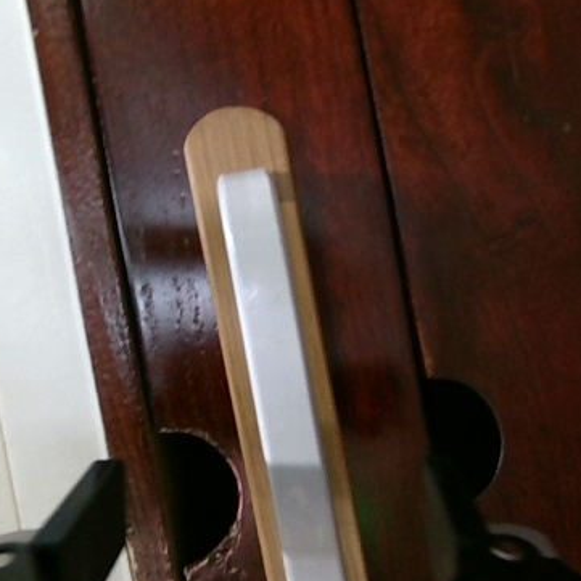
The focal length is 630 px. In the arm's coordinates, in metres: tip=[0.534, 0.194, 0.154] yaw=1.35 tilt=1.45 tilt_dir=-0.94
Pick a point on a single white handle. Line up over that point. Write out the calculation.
Single white handle: pixel (285, 449)
Where the gripper would land: (330, 433)
Gap right in the image ≈ 0.004 m
Gap up in the image ≈ 0.010 m, after correcting for the viewing angle (in raw pixels, the point is below the landing spot)
Image right, in the arm's axes = (cos(yaw), sin(yaw)) = (cos(1.35), sin(1.35)) = (0.219, 0.976)
Image up, in the arm's axes = (-sin(yaw), cos(yaw)) = (-0.976, 0.219)
Move = gap right * image right + gap up * image up = 0.004 * (0.219, 0.976) + 0.010 * (-0.976, 0.219) = (-0.009, 0.006) m
New position = tip + move = (0.534, 0.194) + (-0.009, 0.006) = (0.525, 0.200) m
Distance to move = sqrt((-0.009)^2 + 0.006^2) = 0.011 m
Lined up before moving (within 0.02 m)? 0.011 < 0.02, so yes
